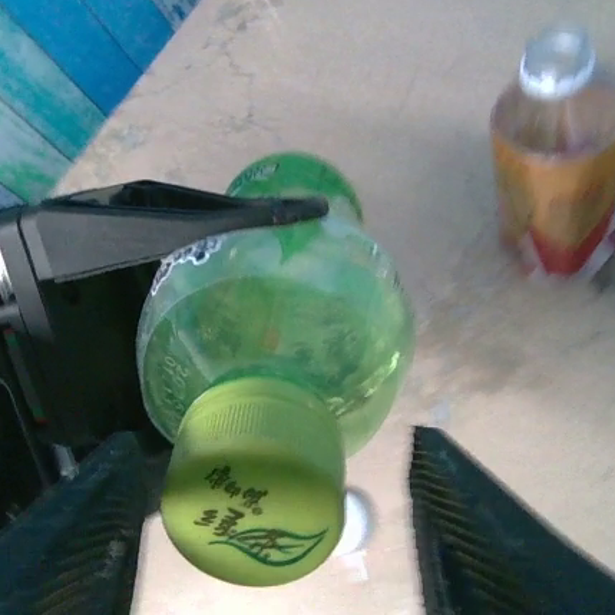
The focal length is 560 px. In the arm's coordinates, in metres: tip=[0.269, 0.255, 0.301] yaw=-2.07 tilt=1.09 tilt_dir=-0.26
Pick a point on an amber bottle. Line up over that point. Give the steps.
Amber bottle: pixel (556, 164)
Where the gripper would land: (278, 459)
Offset right in the picture ≈ 0.080 m
Offset up in the picture ≈ 0.165 m
Picture right, in the arm's axes = (cos(yaw), sin(yaw)) = (cos(-2.07), sin(-2.07)) = (-0.479, -0.878)
Picture up, in the arm's axes = (-sin(yaw), cos(yaw)) = (0.878, -0.479)
Move = offset right × picture right + offset up × picture up = 0.080 × (-0.479, -0.878) + 0.165 × (0.878, -0.479) = (0.107, -0.149) m
New position = tip + move = (0.269, 0.255) + (0.107, -0.149) = (0.376, 0.106) m
Distance to move = √(0.107² + (-0.149)²) = 0.183 m
Already lined up (within 0.02 m)? 0.183 ≥ 0.02, so no
